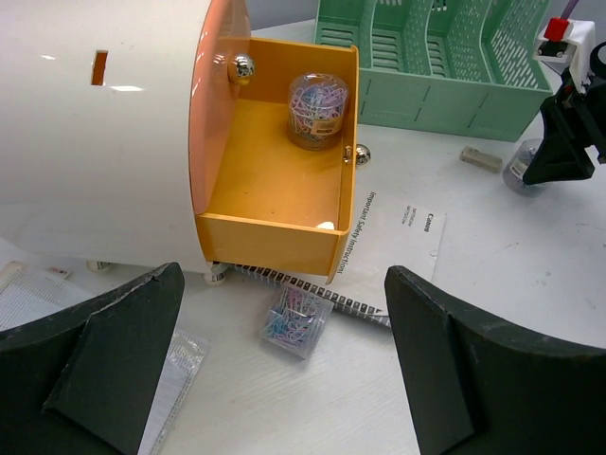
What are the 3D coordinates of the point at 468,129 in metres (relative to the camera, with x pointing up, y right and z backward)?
(0.150, 0.255, -0.546)

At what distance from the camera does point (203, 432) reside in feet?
1.078

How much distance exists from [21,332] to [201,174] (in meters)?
0.163

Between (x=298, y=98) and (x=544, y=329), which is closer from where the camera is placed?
(x=298, y=98)

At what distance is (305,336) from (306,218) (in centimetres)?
10.5

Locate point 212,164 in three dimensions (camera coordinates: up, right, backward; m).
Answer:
(0.045, -0.056, -0.249)

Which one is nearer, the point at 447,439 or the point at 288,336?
the point at 447,439

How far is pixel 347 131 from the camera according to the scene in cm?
35.1

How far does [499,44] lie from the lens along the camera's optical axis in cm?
63.1

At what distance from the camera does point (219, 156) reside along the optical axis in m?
0.265

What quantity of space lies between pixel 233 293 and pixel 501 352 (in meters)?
0.351

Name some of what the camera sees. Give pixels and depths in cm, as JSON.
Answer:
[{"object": "white instruction booklet", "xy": [398, 238], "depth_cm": 44.4}]

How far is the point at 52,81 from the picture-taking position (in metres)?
0.212

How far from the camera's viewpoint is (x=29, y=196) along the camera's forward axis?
0.239m

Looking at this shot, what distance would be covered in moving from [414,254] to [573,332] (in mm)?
188

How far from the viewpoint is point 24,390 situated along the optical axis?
0.065 metres

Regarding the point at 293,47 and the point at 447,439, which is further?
the point at 293,47

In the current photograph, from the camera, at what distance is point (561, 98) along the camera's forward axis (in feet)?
1.274
